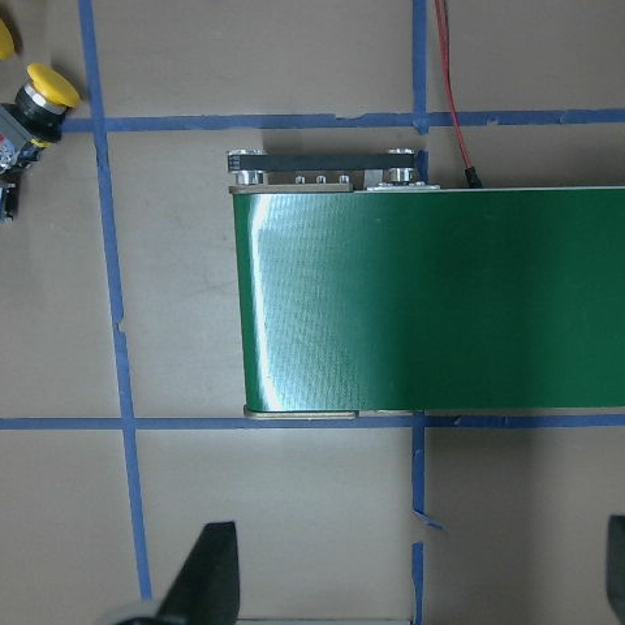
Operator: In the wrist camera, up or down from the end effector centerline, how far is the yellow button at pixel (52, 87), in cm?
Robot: 18.4 centimeters up.
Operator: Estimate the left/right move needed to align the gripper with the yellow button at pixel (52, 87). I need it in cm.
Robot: 23.4 centimeters left.
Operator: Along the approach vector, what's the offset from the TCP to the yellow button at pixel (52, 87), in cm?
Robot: 27.5 centimeters.
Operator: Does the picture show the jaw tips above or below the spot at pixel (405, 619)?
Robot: Above.
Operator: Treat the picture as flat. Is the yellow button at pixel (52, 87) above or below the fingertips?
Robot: Above.
